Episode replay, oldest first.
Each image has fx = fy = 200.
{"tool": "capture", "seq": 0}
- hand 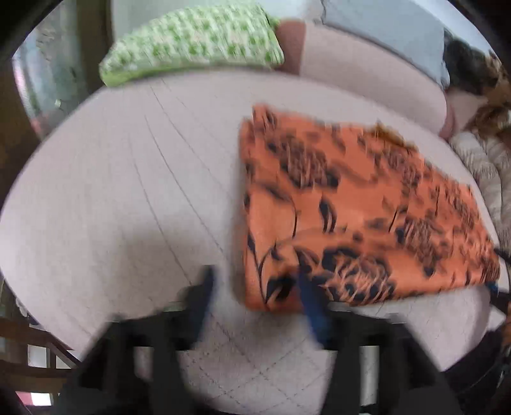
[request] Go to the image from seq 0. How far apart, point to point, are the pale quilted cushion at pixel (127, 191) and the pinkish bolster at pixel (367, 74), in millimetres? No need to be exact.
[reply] 723 mm
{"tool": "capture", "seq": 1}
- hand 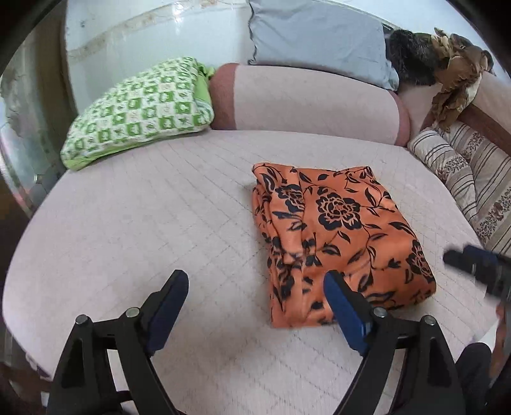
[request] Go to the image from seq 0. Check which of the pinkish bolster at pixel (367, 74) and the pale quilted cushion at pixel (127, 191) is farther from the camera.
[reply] the pinkish bolster
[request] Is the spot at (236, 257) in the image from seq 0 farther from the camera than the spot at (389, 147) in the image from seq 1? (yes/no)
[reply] no
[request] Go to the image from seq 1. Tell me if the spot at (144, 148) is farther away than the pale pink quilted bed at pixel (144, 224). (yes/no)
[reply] yes
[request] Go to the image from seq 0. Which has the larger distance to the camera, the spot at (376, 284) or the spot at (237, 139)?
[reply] the spot at (237, 139)
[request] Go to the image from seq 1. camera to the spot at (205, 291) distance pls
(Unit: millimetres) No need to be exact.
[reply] 239 mm
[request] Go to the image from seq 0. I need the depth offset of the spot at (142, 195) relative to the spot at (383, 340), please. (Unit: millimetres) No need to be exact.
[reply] 131 mm
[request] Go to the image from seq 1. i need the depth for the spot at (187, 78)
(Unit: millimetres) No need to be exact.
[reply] 465 mm
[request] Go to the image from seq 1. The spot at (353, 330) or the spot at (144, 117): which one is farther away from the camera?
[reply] the spot at (144, 117)
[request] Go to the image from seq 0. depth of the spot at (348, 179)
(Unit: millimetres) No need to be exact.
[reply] 186 mm
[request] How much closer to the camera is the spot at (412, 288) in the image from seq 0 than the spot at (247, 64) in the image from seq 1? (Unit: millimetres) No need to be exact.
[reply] 491 mm
